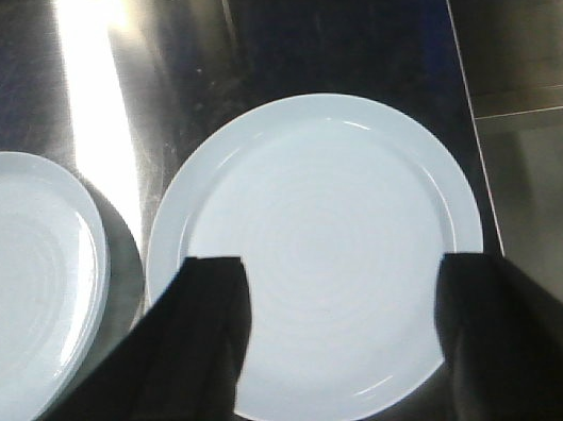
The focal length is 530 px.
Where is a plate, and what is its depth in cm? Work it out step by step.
Pixel: (338, 200)
Opposite edges: (220, 130), (423, 382)
Apparent size = √((423 − 220)² + (382 − 130)²) = 324 px
Real size ≈ 18.4 cm
Depth = focal length × real size ÷ apparent size = 530 × 18.4 ÷ 324 = 30.1 cm
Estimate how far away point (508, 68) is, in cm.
84.1
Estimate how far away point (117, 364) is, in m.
0.078
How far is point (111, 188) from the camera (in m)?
0.348
